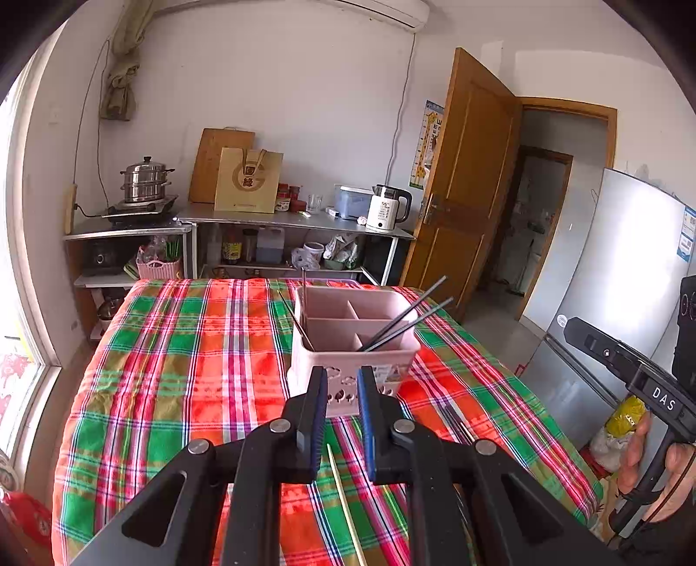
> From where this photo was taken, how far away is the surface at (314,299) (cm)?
Its depth is about 34.2cm.
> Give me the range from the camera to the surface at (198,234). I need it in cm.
Depth: 106.3cm.
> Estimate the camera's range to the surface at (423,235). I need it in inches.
Around 56.5in.
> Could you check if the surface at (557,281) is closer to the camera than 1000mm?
no
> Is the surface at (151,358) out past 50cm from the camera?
no
